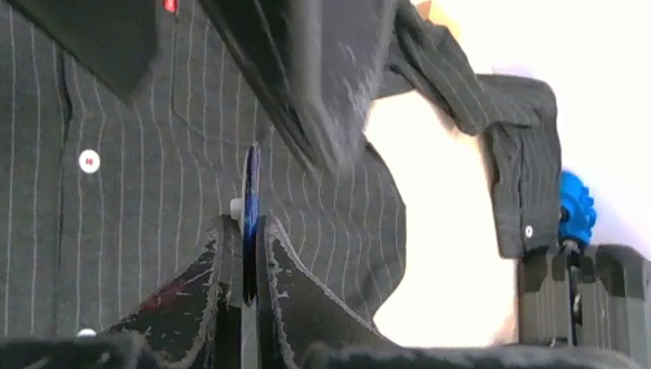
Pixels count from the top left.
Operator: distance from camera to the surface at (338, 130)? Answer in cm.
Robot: 9.1 cm.
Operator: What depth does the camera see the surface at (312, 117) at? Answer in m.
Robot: 0.085 m.
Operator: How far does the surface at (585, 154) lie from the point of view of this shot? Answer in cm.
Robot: 66.1 cm.
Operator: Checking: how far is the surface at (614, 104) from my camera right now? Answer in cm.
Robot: 60.3 cm.
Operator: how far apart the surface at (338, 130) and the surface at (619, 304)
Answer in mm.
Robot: 515 mm.
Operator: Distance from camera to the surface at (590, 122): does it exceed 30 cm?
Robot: Yep.
